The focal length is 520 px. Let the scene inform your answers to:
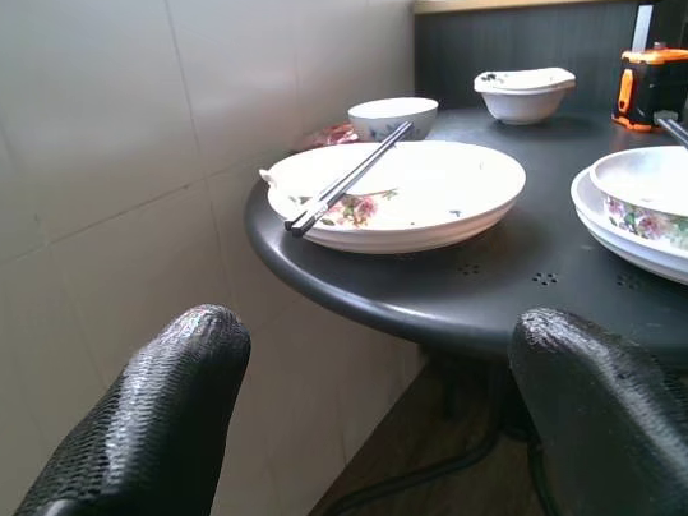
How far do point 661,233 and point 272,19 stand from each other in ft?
1.637

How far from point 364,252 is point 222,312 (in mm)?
286

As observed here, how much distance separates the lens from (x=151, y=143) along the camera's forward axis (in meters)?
0.508

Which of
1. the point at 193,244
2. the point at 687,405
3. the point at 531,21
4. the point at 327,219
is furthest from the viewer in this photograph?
the point at 531,21

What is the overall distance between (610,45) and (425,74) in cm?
29.3

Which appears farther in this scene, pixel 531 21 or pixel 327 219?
pixel 531 21

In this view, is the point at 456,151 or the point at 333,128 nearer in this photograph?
the point at 456,151

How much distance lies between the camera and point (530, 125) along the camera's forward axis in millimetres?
701

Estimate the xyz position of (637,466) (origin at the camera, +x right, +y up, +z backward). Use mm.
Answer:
(36, -26, -63)

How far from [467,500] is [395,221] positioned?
0.687 m

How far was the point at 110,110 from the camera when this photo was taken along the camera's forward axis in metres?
0.467

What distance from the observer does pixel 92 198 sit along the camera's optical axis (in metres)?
0.467

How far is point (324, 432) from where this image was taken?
0.887m

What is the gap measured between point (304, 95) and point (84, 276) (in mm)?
371

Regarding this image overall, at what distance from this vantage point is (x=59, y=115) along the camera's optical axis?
0.431 m

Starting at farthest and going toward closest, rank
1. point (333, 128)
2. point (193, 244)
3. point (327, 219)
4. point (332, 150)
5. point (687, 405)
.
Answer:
point (333, 128) → point (193, 244) → point (332, 150) → point (327, 219) → point (687, 405)

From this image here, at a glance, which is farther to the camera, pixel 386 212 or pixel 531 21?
pixel 531 21

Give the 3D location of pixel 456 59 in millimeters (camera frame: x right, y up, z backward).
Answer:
(190, 336, -882)

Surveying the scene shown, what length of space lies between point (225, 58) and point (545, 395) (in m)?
0.562

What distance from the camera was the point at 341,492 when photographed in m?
0.930

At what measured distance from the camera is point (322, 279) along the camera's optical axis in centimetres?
37.4

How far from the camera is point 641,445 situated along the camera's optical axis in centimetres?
6.3

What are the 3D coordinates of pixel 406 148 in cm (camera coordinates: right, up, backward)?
(6.1, 10.7, -51.3)
